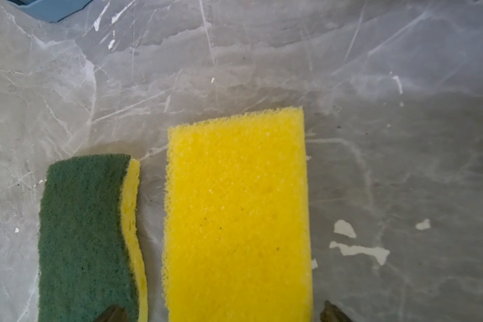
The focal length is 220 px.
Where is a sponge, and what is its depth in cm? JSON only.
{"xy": [92, 265], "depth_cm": 12.2}
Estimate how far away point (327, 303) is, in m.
0.093
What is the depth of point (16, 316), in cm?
16.7
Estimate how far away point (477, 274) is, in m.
0.088
